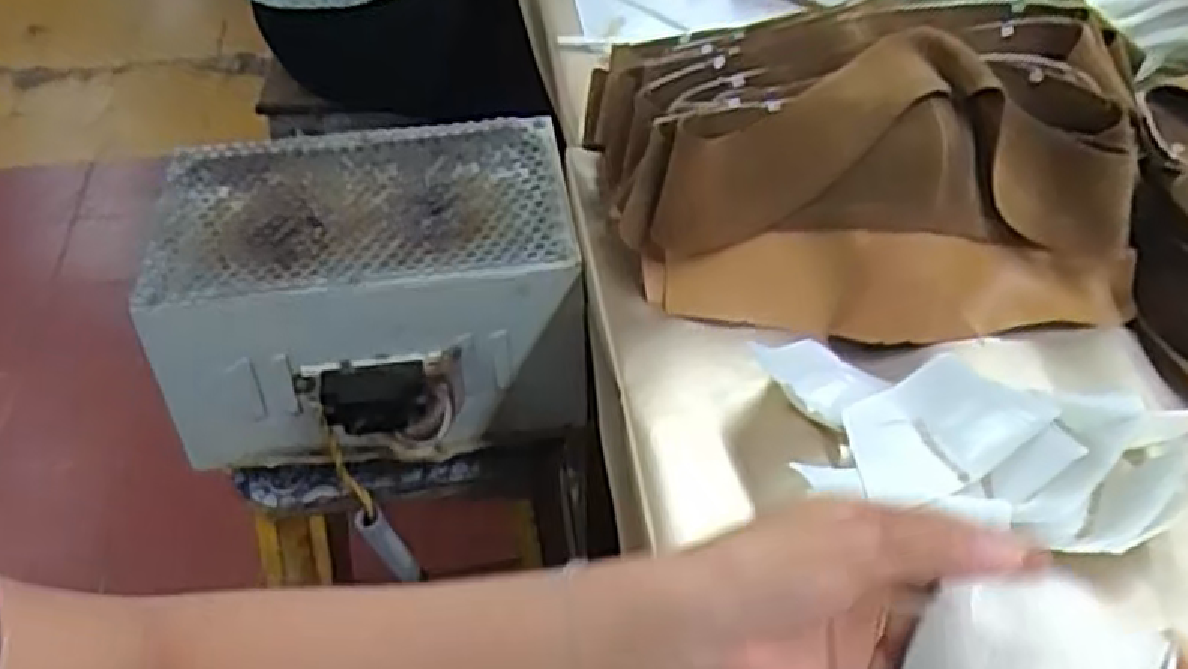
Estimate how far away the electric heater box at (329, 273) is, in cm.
80.8
